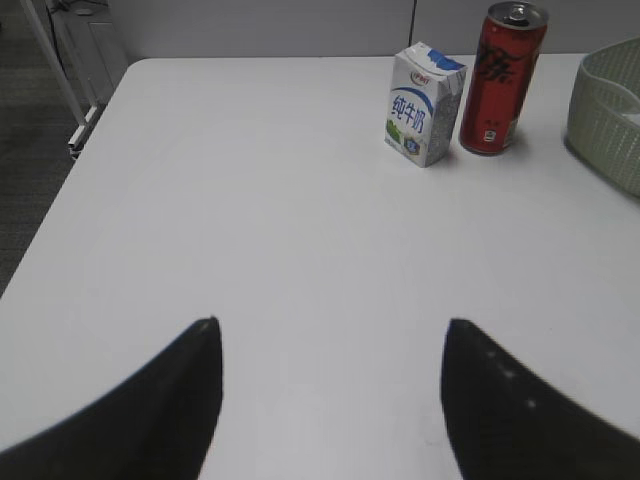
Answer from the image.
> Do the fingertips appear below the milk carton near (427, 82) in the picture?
Yes.
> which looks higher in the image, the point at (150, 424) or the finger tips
In the image, the finger tips appear higher than the point at (150, 424).
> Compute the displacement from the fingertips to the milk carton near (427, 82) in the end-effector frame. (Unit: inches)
You'd move 3.6 inches right, 1.3 inches up and 14.1 inches forward.
